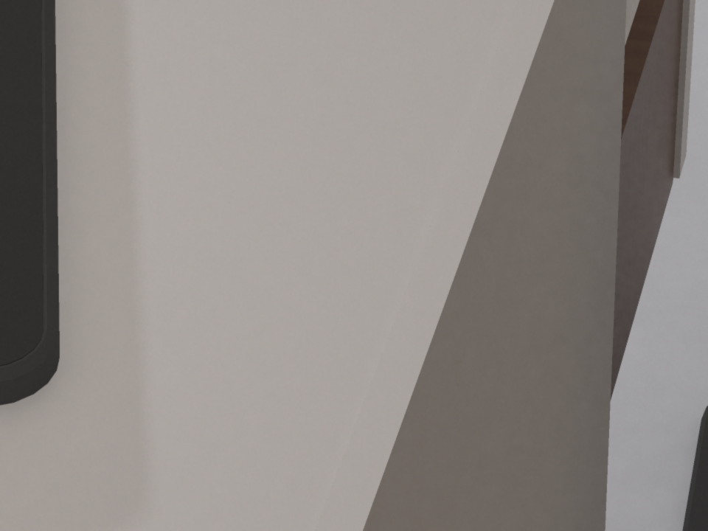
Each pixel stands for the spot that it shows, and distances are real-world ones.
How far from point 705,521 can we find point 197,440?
2.312ft

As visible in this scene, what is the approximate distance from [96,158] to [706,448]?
690 millimetres

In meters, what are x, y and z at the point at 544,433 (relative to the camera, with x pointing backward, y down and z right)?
(-0.616, 0.036, 0.041)

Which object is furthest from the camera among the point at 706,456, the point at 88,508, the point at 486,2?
the point at 706,456

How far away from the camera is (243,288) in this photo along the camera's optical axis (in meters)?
0.483

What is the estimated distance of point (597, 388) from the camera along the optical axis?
691 mm

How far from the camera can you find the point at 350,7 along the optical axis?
0.543 meters

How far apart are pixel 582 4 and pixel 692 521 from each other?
1.925 feet

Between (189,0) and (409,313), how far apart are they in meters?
0.100

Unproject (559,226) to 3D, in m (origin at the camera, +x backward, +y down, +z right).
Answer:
(-0.592, -0.008, 0.042)

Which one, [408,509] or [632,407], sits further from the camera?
[632,407]

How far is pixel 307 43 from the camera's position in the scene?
53.5cm

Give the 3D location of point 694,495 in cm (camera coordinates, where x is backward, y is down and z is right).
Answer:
(-114.8, 9.2, 13.6)

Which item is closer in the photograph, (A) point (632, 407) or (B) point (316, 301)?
(B) point (316, 301)

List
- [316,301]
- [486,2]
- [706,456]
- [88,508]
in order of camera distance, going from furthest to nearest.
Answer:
[706,456] → [486,2] → [316,301] → [88,508]

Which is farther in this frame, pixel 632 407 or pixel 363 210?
pixel 632 407

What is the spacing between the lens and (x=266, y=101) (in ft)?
1.713

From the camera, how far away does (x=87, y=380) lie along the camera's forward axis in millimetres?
467

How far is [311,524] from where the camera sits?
1.448 feet

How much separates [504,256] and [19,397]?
0.357ft

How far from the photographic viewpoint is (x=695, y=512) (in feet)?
3.743

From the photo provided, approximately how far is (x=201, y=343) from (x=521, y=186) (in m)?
0.090

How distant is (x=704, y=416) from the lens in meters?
1.184
